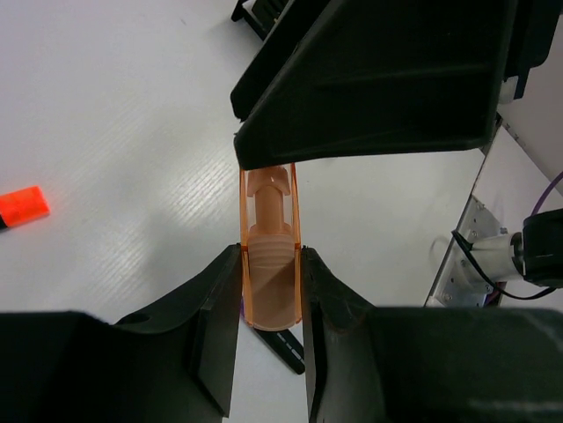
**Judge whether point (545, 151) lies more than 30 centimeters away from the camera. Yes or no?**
yes

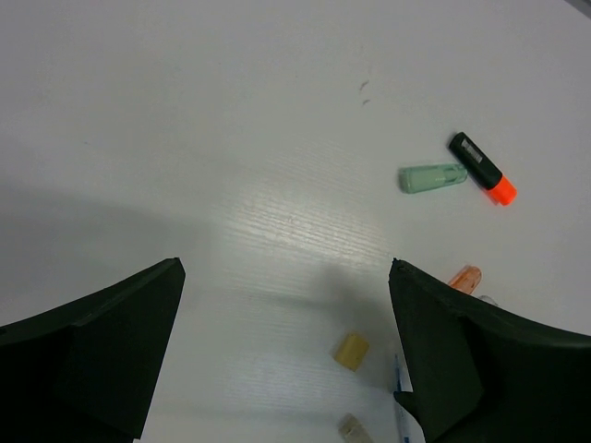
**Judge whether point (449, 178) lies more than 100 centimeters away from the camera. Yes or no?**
no

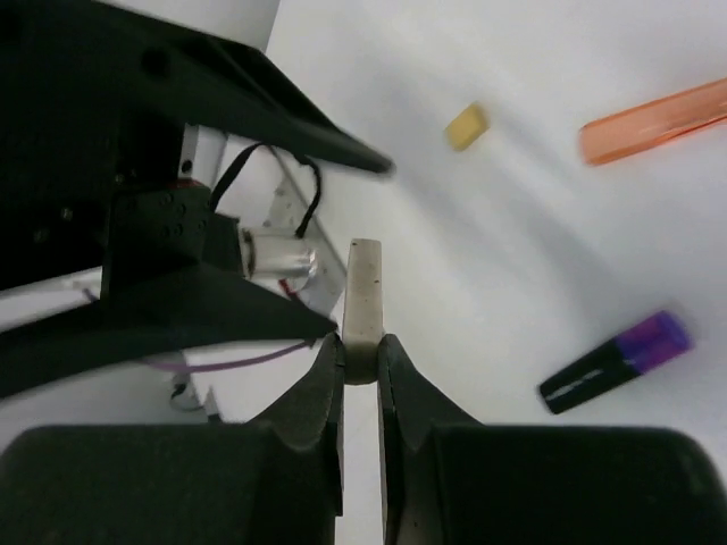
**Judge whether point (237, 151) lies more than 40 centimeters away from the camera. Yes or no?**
yes

